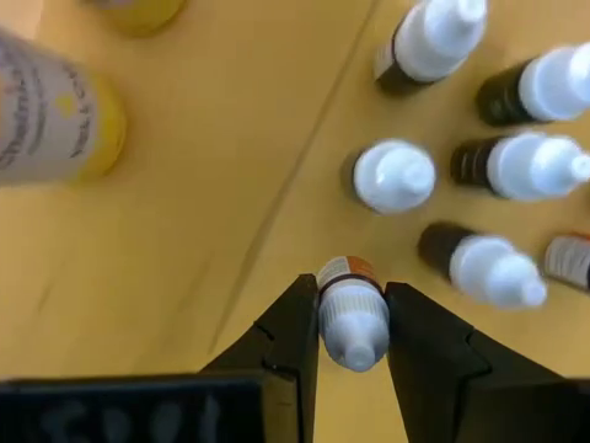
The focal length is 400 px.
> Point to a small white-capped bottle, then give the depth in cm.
(352, 316), 9 cm
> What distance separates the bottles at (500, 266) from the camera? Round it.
Roughly 9 cm
